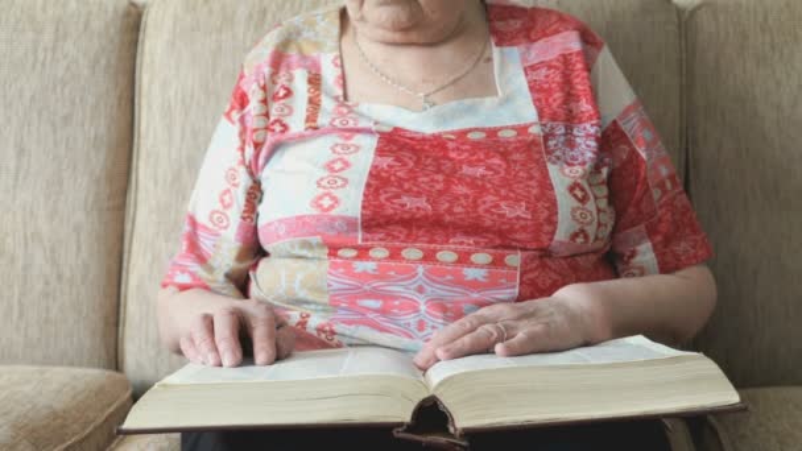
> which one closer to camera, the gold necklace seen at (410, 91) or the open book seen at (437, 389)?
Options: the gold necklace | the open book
the open book
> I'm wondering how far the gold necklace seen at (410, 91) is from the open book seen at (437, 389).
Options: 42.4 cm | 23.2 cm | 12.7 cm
42.4 cm
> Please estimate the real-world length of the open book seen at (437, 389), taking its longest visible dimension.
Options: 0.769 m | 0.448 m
0.448 m
